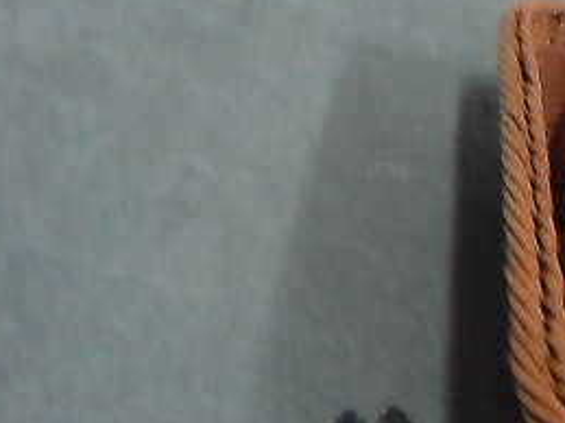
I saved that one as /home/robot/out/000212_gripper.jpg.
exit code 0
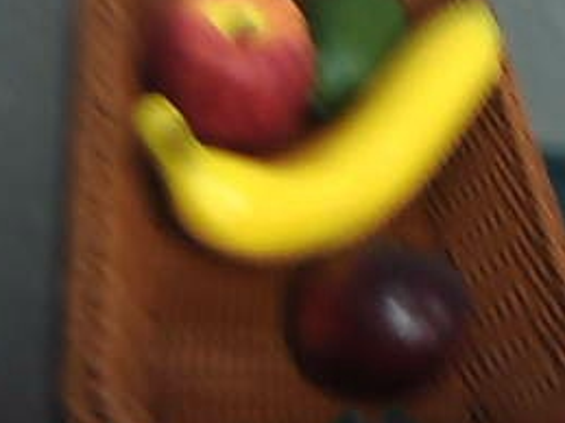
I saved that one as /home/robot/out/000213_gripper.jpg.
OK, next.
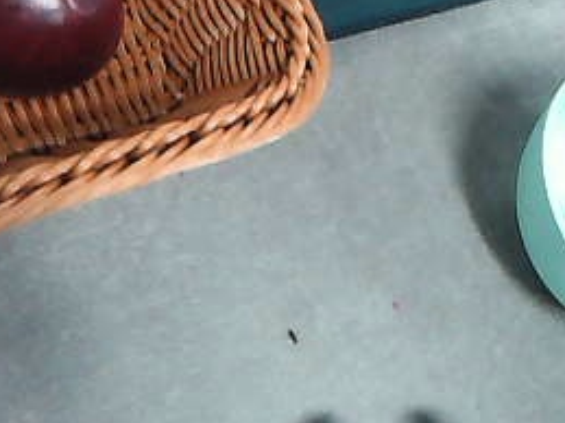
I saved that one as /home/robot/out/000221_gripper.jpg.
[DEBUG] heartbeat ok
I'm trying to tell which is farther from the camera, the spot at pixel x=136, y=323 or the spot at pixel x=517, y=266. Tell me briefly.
I'd go with the spot at pixel x=517, y=266.
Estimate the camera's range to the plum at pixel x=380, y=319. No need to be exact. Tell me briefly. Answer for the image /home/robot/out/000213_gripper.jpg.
13 in.
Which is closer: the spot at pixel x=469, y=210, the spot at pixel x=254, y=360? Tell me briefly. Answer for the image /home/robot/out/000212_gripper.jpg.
I'd say the spot at pixel x=254, y=360.
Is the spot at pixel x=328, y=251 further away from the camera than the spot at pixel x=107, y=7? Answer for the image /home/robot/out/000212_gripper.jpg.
No
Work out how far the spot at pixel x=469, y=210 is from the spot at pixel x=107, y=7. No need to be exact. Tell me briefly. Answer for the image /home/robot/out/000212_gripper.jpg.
Approximately 7 in.
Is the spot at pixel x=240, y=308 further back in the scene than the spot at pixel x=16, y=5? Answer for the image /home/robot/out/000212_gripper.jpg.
No
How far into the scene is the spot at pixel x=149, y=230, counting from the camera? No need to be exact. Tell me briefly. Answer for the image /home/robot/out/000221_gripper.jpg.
14 in from the camera.
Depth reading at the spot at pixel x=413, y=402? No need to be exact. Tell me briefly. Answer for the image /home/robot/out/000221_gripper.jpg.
Maybe 14 in.
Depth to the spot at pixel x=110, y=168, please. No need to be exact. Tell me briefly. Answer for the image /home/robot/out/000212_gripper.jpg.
Roughly 14 in from the viewpoint.
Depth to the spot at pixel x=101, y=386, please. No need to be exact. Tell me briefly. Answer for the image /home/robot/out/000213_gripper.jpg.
12 in or so.
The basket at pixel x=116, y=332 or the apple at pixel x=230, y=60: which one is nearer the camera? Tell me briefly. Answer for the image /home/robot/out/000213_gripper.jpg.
The basket is in front.
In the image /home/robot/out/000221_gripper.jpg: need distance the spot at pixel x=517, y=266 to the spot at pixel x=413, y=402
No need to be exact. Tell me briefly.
The distance is about 3 in.
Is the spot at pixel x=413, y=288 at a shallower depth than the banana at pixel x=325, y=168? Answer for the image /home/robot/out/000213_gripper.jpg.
Yes
